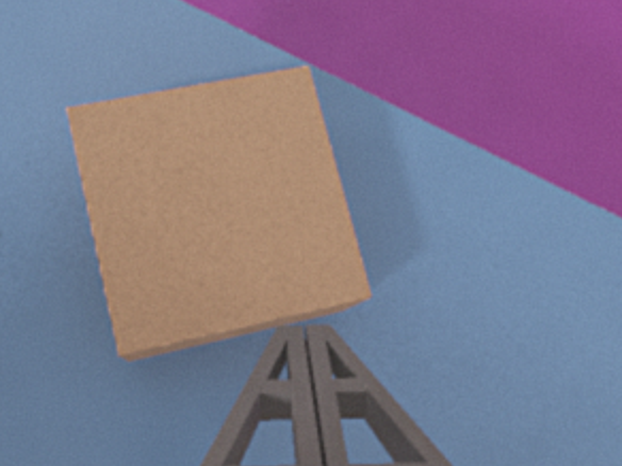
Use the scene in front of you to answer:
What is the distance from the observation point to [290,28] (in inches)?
44.57

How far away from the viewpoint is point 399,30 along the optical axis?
1.176 m

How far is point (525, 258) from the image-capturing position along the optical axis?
1.356 ft

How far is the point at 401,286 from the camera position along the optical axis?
1.283ft

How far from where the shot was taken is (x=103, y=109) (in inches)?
12.47

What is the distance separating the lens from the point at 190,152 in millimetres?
321

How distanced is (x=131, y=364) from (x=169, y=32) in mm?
216

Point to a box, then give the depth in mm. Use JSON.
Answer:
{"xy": [216, 211], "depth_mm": 316}

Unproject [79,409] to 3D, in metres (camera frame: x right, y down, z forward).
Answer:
(-0.133, 0.102, 0.331)

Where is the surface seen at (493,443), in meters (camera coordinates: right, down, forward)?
(0.112, 0.130, 0.377)

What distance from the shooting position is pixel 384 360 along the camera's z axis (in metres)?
0.376

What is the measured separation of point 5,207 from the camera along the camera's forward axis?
1.153 feet
